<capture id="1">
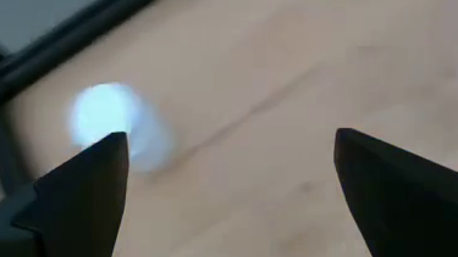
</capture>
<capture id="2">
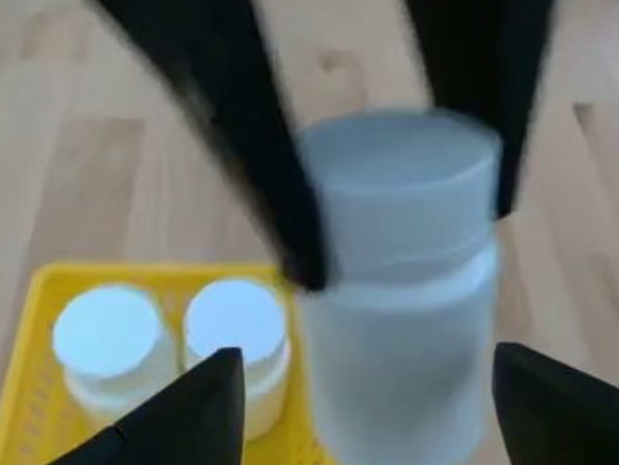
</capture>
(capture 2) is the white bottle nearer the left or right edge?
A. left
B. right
B.
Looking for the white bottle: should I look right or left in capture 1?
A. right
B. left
B.
